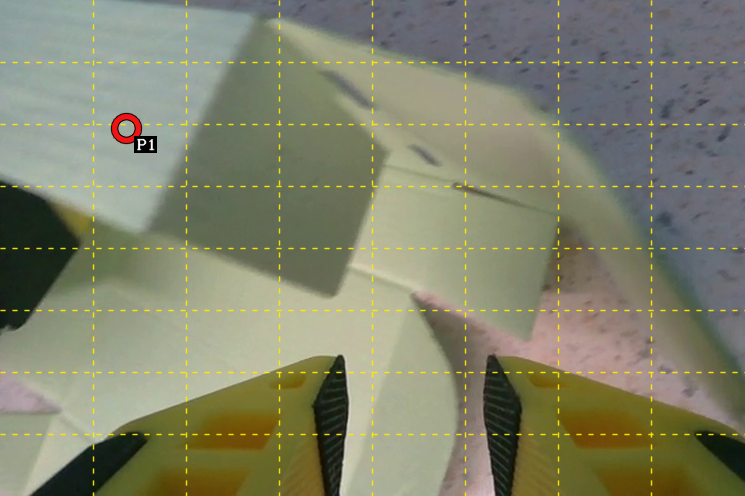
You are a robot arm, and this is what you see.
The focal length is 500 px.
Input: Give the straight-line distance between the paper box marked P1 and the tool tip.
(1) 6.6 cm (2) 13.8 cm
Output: (1) 6.6 cm
